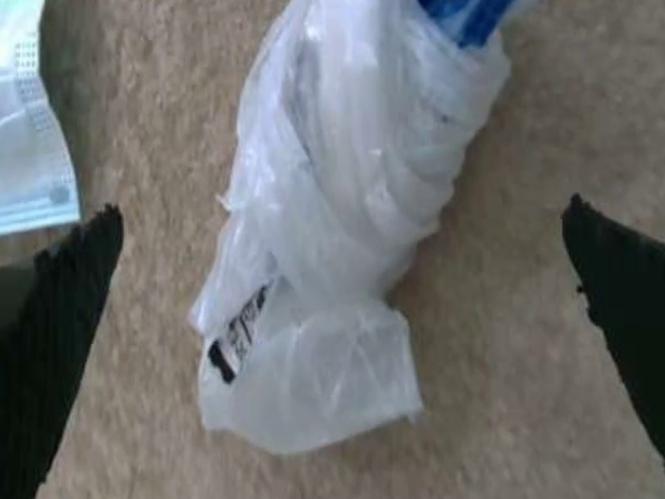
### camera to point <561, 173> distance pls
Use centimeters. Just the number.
16.0

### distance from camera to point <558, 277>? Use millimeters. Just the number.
163

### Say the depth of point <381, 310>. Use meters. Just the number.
0.159

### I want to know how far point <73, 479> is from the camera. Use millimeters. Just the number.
228

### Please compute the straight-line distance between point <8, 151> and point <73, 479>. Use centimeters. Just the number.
10.7

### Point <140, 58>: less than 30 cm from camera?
Yep

